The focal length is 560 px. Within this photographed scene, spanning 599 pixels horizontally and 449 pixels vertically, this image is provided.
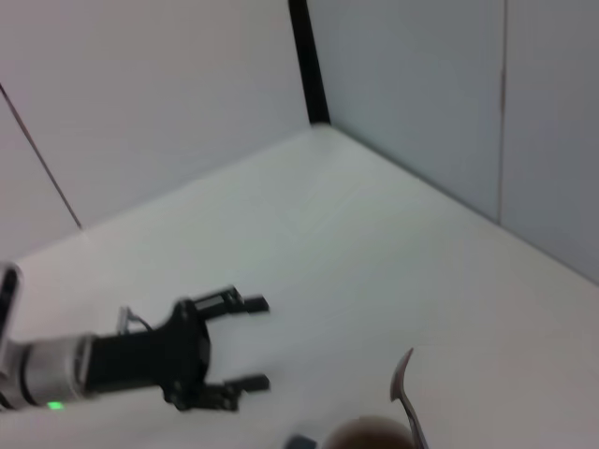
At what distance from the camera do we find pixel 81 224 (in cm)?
83.3

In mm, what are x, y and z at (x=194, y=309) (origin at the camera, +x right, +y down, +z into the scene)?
(-93, 70, 474)

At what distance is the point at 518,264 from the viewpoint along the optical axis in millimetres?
620

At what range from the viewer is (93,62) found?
731 millimetres

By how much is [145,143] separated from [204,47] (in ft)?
0.528

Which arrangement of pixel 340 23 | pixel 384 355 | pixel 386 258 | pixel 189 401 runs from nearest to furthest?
pixel 189 401
pixel 384 355
pixel 386 258
pixel 340 23

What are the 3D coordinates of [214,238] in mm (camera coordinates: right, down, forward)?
(-121, 18, 751)

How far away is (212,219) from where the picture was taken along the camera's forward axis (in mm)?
787

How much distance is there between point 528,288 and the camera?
1.943 ft

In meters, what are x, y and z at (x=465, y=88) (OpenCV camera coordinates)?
(0.175, -0.151, 0.624)

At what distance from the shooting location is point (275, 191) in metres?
0.816

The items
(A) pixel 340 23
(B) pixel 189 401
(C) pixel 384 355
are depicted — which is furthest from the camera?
(A) pixel 340 23

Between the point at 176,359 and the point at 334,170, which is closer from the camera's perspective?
the point at 176,359

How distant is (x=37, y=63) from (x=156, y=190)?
0.243 metres

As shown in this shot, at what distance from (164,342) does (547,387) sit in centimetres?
33.2

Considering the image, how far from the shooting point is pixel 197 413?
1.783ft

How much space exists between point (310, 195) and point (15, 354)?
0.438 metres

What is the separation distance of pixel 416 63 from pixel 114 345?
1.528ft

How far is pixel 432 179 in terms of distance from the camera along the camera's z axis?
762 millimetres

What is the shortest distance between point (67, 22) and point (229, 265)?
0.354 meters

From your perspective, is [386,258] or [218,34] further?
[218,34]

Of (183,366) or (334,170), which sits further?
(334,170)

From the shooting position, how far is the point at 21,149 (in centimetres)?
73.4
